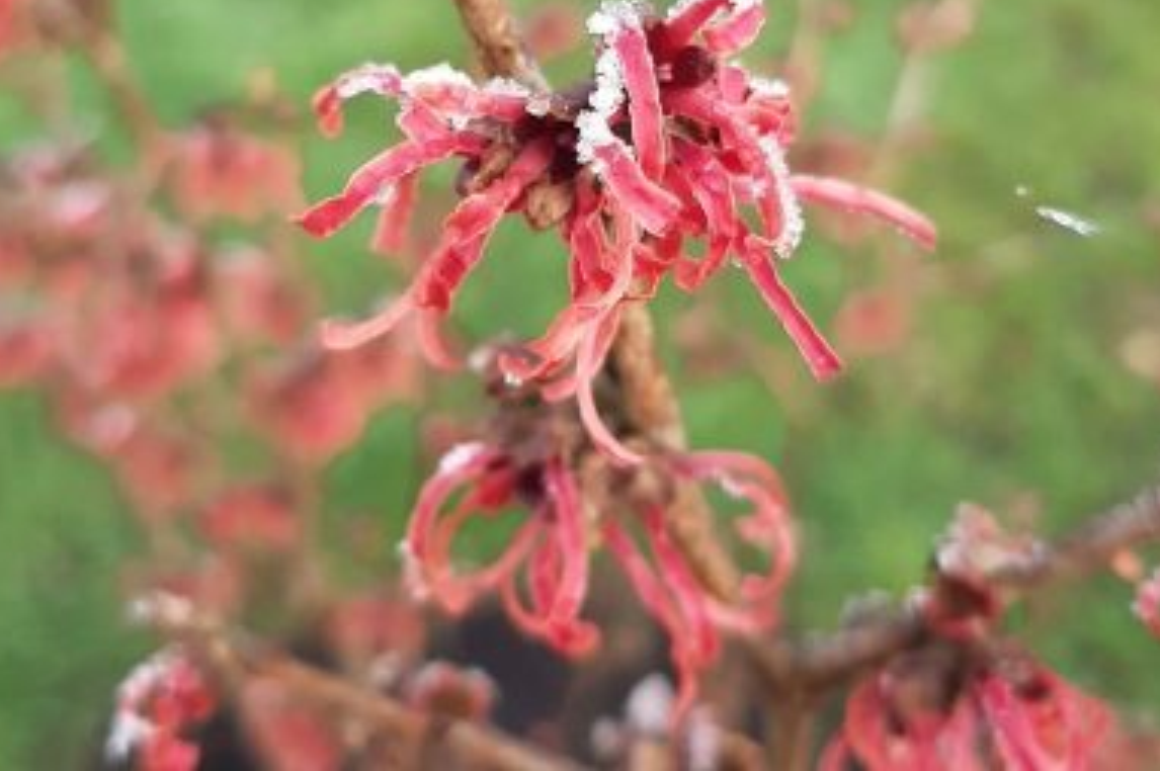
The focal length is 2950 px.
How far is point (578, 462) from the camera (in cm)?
18.3
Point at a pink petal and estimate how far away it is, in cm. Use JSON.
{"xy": [642, 98], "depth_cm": 14.8}
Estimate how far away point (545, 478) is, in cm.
18.2
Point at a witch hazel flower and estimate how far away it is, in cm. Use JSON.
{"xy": [605, 183], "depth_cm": 14.8}
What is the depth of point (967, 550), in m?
0.193
